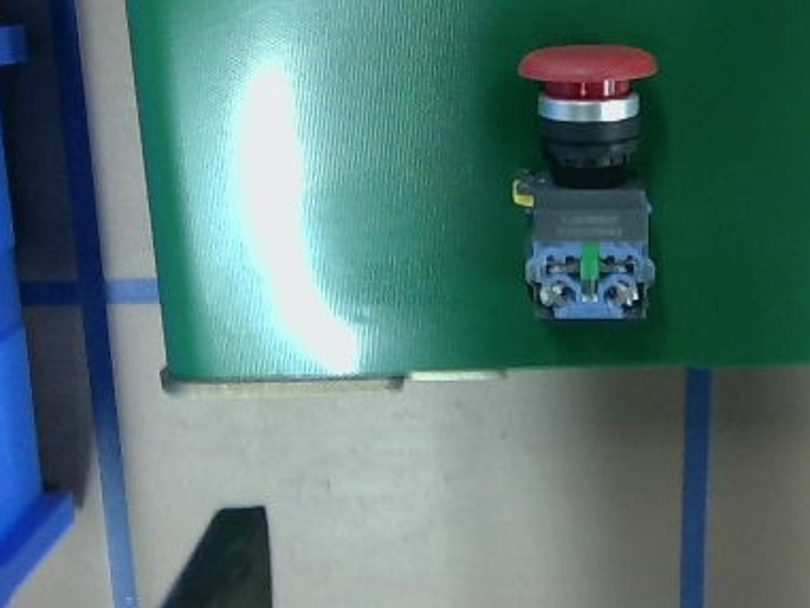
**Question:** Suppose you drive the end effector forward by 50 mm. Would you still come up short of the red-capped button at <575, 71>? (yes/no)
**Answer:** yes

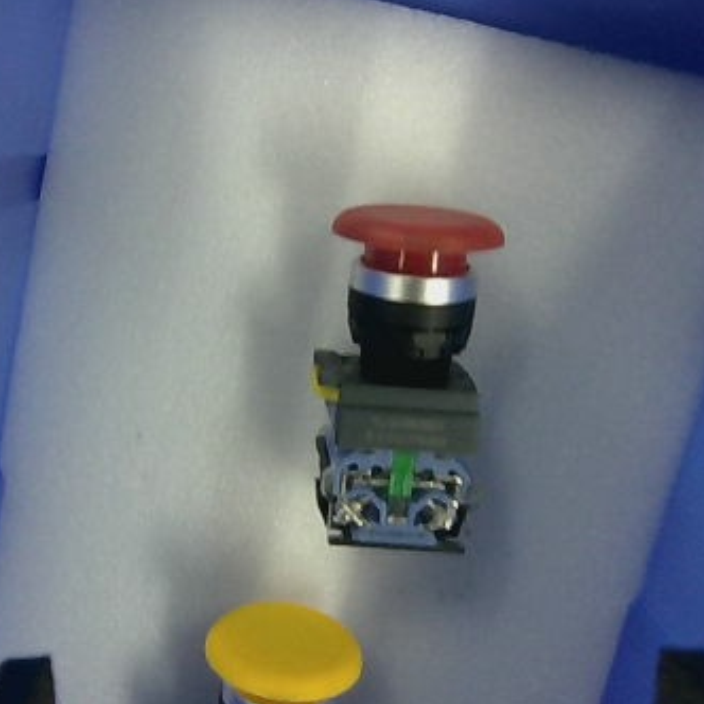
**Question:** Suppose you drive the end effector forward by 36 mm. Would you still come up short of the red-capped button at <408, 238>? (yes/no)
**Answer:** yes

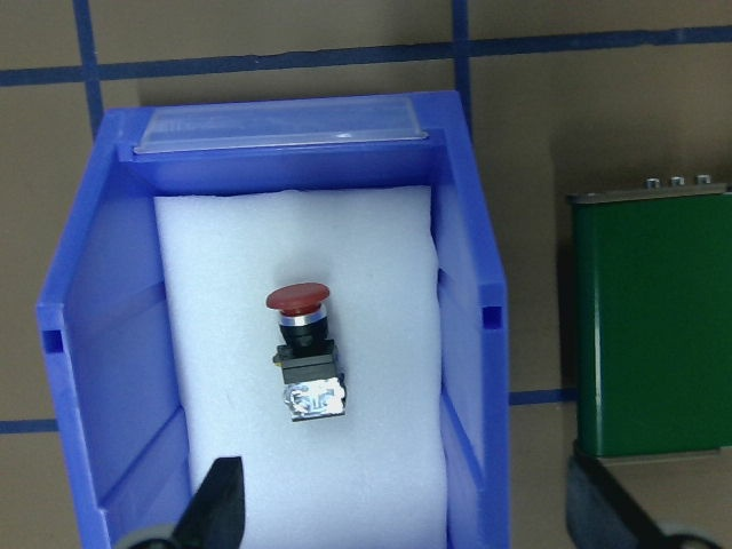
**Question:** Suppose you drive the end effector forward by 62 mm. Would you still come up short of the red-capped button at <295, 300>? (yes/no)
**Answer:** yes

